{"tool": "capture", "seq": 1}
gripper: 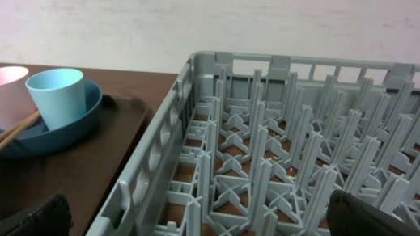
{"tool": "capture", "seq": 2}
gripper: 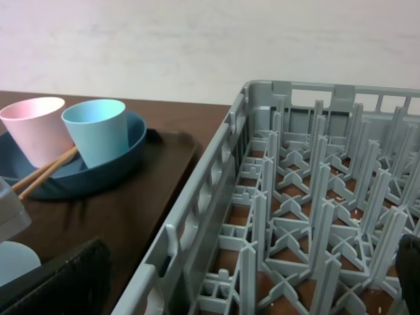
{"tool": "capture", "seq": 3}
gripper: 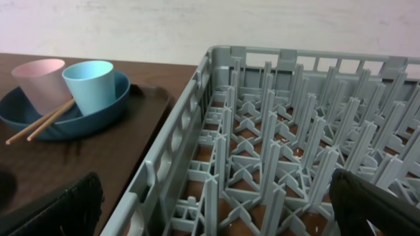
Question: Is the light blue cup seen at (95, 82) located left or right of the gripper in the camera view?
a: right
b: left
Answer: b

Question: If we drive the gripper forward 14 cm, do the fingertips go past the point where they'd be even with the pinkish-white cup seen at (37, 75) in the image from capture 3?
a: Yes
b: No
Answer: b

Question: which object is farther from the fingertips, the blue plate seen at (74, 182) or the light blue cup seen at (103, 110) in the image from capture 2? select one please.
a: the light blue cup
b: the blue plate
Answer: a

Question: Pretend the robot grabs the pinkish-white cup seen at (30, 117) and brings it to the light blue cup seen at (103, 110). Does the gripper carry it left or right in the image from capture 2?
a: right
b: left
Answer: a

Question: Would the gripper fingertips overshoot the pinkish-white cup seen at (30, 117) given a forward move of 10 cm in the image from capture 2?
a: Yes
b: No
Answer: b

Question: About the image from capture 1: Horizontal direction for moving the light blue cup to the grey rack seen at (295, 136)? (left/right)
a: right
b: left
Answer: a

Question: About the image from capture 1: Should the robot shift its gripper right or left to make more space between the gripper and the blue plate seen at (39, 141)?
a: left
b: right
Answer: b

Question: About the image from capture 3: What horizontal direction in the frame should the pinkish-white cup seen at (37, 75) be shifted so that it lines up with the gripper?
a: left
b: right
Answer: b

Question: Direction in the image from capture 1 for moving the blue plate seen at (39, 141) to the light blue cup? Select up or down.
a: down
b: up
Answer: b

